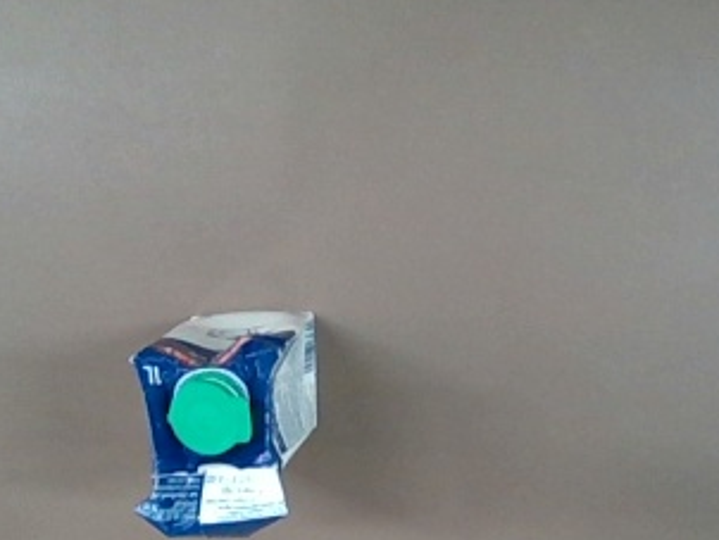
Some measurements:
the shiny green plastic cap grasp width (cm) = 3.4
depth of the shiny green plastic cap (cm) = 36.3
